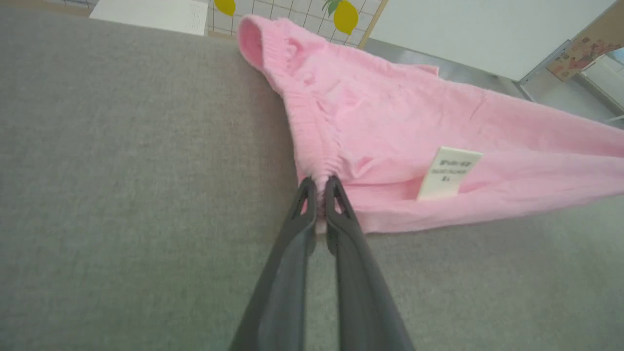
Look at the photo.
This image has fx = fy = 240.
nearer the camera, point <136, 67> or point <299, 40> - point <136, 67>
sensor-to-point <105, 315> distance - 9.6cm
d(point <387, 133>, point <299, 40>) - 11.0cm
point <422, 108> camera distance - 24.6cm
